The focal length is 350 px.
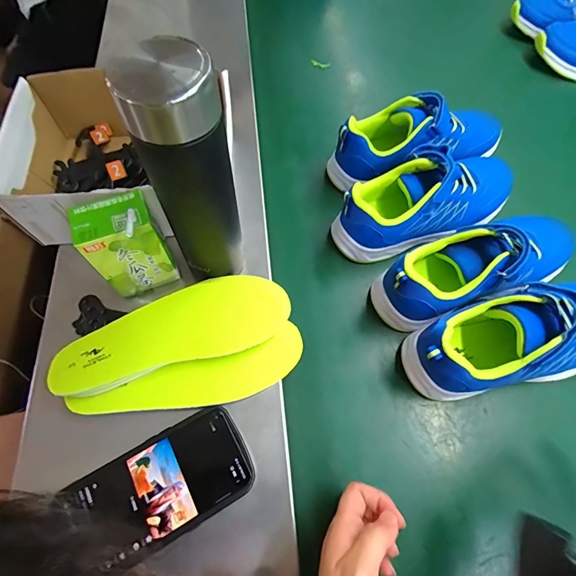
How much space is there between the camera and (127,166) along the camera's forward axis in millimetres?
420

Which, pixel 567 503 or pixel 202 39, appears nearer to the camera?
pixel 567 503

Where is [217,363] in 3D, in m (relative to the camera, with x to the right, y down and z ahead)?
(-0.067, 0.072, 0.337)

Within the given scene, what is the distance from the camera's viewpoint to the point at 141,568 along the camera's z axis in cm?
27.6

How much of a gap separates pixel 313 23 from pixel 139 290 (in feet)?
2.154

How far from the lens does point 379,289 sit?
16.09 inches

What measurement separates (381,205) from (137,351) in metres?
0.328

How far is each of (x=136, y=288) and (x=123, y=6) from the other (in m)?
0.586

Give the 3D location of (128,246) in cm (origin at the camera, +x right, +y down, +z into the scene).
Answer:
(-14.3, -3.7, 31.6)

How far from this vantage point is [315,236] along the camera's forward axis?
1.432 feet

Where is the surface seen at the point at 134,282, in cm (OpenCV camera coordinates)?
(-15.8, -0.6, 36.4)

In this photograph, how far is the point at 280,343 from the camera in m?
0.353

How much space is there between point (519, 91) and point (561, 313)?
0.488 meters

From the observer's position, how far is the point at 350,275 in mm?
438

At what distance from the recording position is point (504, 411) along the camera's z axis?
365mm

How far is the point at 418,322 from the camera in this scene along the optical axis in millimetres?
378

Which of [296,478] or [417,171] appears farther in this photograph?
[417,171]

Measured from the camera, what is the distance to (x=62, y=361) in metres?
0.331

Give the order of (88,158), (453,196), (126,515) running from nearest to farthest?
(126,515) < (453,196) < (88,158)

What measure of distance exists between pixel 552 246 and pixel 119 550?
19.74 inches

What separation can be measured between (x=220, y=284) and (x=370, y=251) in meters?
0.182

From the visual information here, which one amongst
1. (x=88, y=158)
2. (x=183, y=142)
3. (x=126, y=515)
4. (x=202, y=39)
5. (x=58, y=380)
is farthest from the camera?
(x=202, y=39)

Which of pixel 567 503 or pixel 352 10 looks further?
pixel 352 10
